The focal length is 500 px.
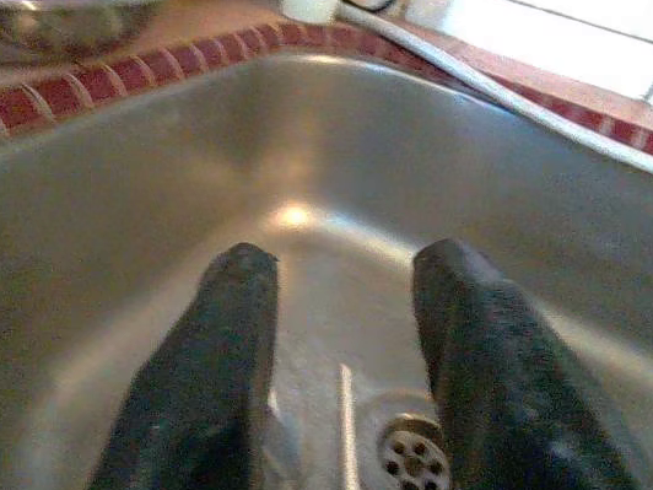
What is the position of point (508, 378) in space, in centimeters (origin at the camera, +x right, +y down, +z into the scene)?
(2.2, 1.6, 6.2)

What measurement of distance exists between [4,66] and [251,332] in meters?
0.19

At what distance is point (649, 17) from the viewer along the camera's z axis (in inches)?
12.96

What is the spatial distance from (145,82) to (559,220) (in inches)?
10.31

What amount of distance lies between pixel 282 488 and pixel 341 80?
9.84 inches

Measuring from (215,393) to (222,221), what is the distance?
0.29m

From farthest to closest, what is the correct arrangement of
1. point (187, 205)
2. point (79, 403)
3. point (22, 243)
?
point (187, 205) → point (79, 403) → point (22, 243)

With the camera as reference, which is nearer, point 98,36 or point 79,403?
point 98,36

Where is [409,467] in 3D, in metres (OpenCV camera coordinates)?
(0.045, 0.122, 0.278)

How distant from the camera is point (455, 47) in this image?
1.187 feet

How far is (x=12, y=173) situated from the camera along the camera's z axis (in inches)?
7.08

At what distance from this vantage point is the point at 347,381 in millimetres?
308

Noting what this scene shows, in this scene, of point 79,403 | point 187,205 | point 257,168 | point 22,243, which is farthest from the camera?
point 257,168

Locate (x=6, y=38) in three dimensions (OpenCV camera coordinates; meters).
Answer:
(-0.122, -0.079, 0.180)

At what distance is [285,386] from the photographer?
29.5cm

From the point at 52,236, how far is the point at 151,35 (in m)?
0.12

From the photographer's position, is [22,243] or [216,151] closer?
[22,243]

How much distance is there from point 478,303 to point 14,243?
0.606ft

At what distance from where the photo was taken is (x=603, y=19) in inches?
13.40

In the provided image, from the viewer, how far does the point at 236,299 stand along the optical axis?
0.245 feet

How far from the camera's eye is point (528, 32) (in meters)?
0.36

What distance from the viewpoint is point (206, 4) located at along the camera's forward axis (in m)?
0.31
